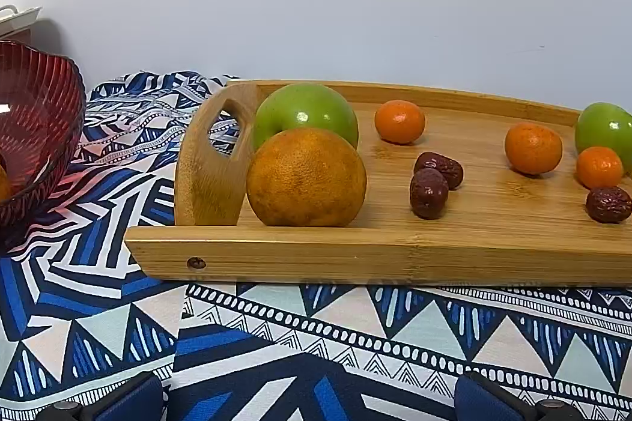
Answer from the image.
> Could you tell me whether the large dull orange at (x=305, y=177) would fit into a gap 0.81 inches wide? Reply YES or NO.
NO
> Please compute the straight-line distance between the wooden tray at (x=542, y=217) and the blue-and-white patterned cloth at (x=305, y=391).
Estimated: 6.7 inches.
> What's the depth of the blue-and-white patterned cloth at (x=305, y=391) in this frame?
About 6.1 inches from the camera.
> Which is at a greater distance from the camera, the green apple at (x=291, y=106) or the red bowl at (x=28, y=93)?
The red bowl is the farther one.
